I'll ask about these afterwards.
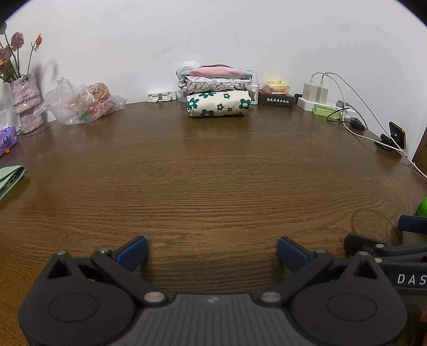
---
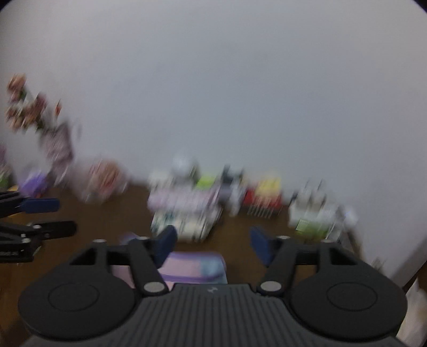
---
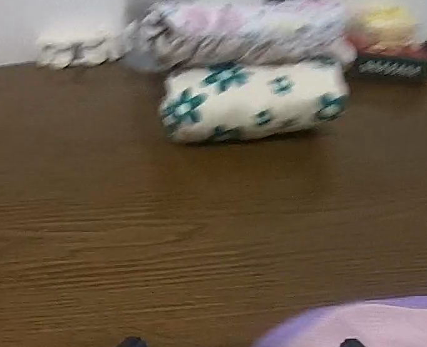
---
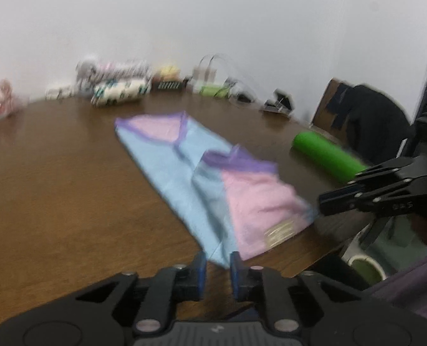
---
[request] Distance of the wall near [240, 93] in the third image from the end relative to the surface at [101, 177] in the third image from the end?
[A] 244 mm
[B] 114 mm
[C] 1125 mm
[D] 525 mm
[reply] D
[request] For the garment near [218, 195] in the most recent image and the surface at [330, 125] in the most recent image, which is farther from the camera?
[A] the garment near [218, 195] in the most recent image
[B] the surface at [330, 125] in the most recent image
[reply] B
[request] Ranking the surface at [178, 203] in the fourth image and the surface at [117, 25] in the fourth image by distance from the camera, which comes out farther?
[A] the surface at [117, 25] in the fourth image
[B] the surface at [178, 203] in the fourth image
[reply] A
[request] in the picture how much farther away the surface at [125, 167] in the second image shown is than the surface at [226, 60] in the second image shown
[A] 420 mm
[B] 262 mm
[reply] B
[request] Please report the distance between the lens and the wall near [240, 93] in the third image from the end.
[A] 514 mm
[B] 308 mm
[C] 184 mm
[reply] A
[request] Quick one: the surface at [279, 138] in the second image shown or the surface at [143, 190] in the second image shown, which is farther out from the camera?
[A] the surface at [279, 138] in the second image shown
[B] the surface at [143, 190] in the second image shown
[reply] B
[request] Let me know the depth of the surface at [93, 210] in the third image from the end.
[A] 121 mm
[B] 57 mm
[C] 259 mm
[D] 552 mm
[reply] D
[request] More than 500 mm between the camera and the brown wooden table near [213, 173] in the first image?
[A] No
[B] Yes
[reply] A
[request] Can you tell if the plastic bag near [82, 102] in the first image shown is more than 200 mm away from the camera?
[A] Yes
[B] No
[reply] A
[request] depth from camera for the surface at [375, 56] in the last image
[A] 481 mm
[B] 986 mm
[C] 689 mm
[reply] B
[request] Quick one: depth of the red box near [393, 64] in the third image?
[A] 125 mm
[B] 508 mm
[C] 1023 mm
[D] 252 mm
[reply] B
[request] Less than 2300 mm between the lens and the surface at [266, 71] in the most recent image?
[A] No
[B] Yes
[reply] B
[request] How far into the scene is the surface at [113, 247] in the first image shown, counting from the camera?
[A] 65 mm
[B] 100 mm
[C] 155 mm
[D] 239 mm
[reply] C
